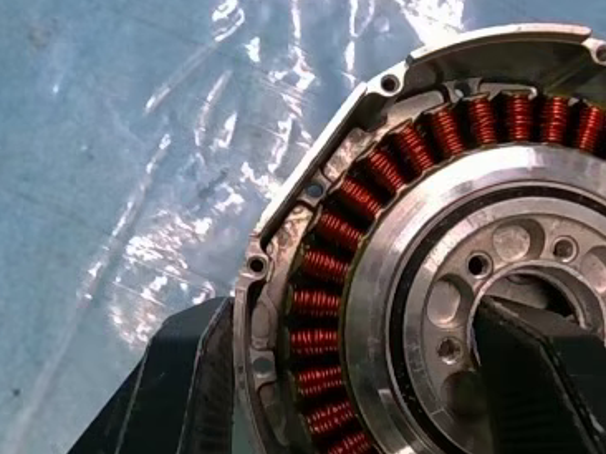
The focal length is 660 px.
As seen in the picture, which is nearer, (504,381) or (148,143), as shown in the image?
(504,381)

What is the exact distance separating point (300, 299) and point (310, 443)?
24 millimetres

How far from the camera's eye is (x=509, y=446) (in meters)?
0.091

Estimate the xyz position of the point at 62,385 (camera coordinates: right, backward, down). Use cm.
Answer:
(-4.4, -11.7, 2.9)

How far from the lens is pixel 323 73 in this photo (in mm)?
137

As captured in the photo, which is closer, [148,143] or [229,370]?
[229,370]

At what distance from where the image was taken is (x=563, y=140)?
0.365ft

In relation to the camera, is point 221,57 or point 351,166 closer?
point 351,166

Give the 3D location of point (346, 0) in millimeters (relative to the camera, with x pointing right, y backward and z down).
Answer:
(9, -141, -48)

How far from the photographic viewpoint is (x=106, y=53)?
130 mm

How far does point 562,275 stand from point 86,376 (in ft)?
0.279

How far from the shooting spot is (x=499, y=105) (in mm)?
112

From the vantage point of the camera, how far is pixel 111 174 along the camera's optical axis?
0.126 metres

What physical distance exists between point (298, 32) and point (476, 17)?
0.039 m

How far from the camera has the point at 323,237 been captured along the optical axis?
10.9cm

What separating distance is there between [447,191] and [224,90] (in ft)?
0.169

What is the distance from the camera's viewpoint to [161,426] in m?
0.067

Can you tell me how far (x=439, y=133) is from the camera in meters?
0.110

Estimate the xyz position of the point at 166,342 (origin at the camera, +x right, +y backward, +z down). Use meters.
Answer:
(-0.018, -0.084, 0.015)
